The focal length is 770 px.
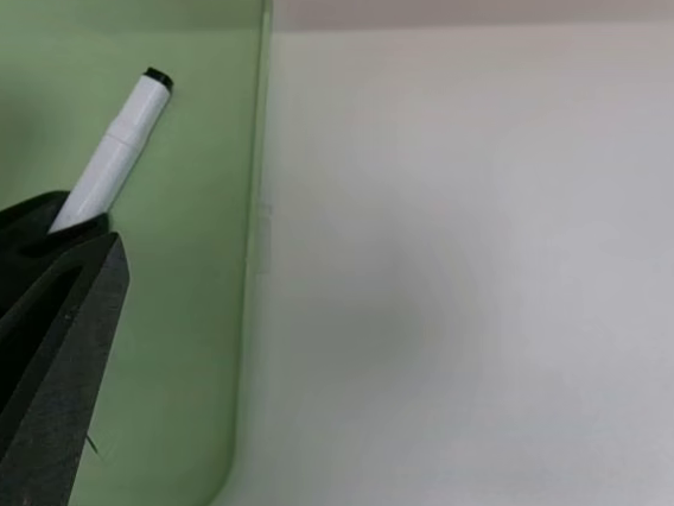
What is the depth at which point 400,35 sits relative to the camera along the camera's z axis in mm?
358

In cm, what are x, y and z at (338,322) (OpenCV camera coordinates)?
(0.1, 3.0, 32.6)

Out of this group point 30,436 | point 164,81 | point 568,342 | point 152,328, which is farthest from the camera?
point 164,81

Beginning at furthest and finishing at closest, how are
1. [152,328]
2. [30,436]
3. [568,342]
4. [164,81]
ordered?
1. [164,81]
2. [152,328]
3. [568,342]
4. [30,436]

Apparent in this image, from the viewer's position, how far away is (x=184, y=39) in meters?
0.369

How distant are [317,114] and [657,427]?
7.72 inches

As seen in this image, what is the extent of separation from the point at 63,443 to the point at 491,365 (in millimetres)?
243

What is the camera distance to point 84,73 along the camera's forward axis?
1.219ft

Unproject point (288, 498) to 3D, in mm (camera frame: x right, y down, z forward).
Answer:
(-19, 100, 309)

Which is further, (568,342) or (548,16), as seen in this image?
(548,16)

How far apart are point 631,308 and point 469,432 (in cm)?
8.4

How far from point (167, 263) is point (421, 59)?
0.146 m

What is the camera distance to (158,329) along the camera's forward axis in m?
0.334

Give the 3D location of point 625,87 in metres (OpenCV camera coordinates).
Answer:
(0.126, -0.072, 0.337)

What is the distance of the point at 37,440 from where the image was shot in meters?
0.082

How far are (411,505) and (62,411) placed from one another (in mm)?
236

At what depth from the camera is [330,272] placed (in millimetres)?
332

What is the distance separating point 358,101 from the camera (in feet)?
1.154

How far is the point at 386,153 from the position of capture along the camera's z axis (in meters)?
0.343

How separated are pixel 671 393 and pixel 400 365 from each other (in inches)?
4.25

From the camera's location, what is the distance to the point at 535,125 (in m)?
0.338

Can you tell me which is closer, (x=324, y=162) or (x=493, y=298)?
(x=493, y=298)

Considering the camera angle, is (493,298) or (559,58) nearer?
(493,298)
